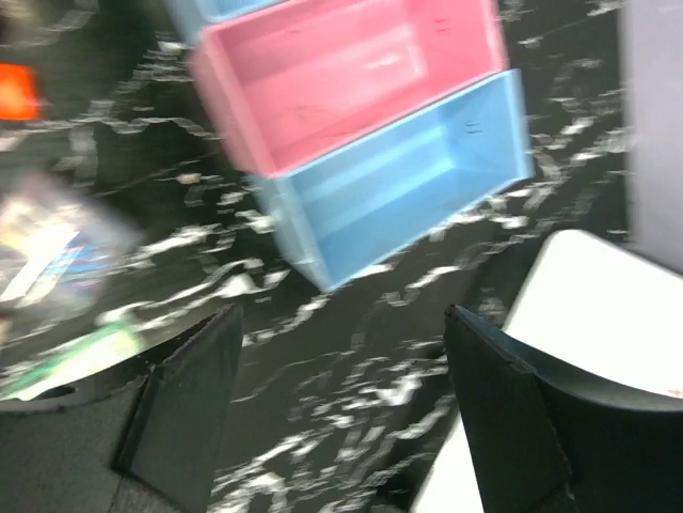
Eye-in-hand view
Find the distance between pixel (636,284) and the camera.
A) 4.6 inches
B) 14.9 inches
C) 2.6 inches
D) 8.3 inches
B)
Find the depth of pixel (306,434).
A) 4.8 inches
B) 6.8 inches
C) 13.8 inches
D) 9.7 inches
C)
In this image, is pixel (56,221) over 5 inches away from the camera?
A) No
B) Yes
B)
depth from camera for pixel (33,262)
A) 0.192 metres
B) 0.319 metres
A)
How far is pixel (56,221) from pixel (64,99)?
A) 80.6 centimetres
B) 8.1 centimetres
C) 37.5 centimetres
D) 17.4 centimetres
B)
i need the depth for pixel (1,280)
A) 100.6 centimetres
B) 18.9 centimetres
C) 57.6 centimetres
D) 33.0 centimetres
B)
